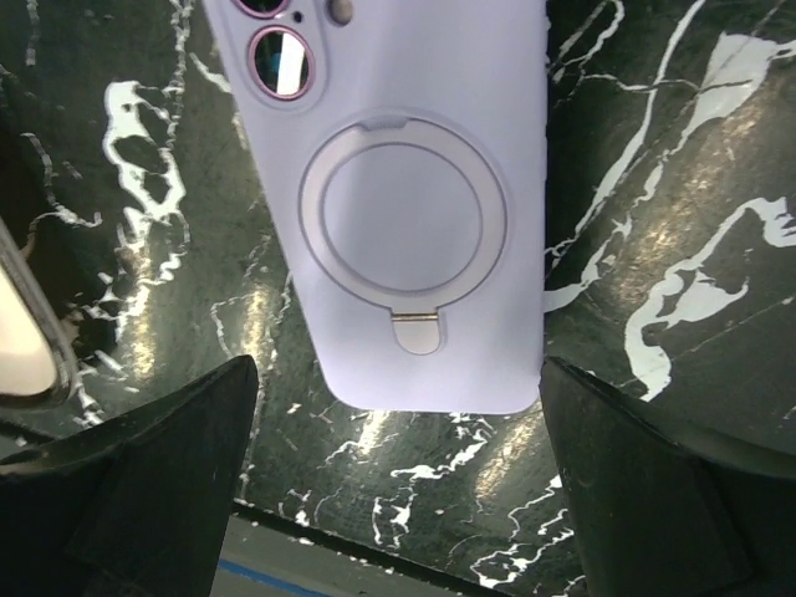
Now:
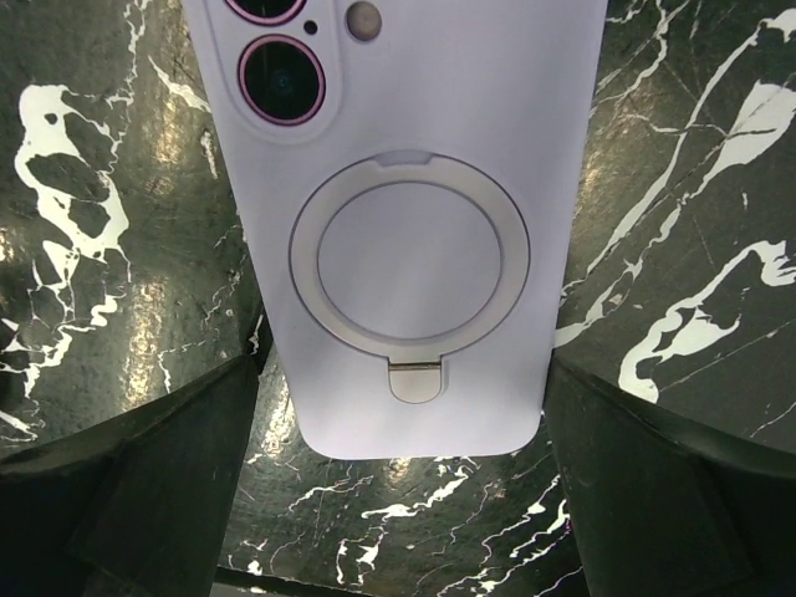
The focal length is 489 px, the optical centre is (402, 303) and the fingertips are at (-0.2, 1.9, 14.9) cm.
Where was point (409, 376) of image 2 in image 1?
[410, 327]
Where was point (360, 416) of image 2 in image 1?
[372, 366]
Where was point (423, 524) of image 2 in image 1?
[449, 488]
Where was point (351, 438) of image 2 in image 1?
[366, 388]
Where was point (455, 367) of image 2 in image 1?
[451, 319]
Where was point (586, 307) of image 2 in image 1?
[580, 268]
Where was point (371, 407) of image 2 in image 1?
[381, 357]
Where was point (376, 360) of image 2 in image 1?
[380, 310]
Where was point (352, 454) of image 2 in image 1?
[370, 404]
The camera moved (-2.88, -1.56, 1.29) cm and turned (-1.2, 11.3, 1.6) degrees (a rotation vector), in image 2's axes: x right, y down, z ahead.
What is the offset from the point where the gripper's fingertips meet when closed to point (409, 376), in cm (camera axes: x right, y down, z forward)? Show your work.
In image 1: (410, 327)
Lens distortion: small
With the camera's turn undone = (410, 327) rotated by (1.2, -11.3, -1.6) degrees = (313, 318)
Shift in x = 313 - 409 = -96 px
Pixels from centre = 313 - 402 = -89 px
Depth = (focal length * move right - pixels from centre * move ahead) / shift = (489 * (-2.88) - (-89) * 1.29) / (-96) = (-1408.32 - (-114.81)) / (-96) = -1293.51 / (-96) = 13.5 cm
Right of the camera = (x - centre x) * depth / focal length = (409 - 402) * 13.5 / 489 = 0.2 cm
Down from the camera = (y - centre y) * depth / focal length = (376 - 303) * 13.5 / 489 = 2.0 cm
Offset = (right, down, depth) - fingertips = (0.2, 2.0, 13.5) - (-0.2, 1.9, 14.9) = (0.4, 0.1, -1.4) cm
Is that point where the fingertips would close? maybe
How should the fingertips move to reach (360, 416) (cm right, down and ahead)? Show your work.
In image 1: (372, 366)
Lens distortion: small
With the camera's turn undone = (372, 366) rotated by (1.2, -11.3, -1.6) degrees = (275, 360)
Shift in x = 275 - 360 = -85 px
Pixels from centre = 275 - 402 = -127 px
Depth = (focal length * move right - pixels from centre * move ahead) / shift = (489 * (-2.88) - (-127) * 1.29) / (-85) = (-1408.32 - (-163.83)) / (-85) = -1244.49 / (-85) = 14.6 cm
Right of the camera = (x - centre x) * depth / focal length = (360 - 402) * 14.6 / 489 = -1.3 cm
Down from the camera = (y - centre y) * depth / focal length = (416 - 303) * 14.6 / 489 = 3.4 cm
Offset = (right, down, depth) - fingertips = (-1.3, 3.4, 14.6) - (-0.2, 1.9, 14.9) = (-1.1, 1.5, -0.3) cm
Is that point where the fingertips would close? yes
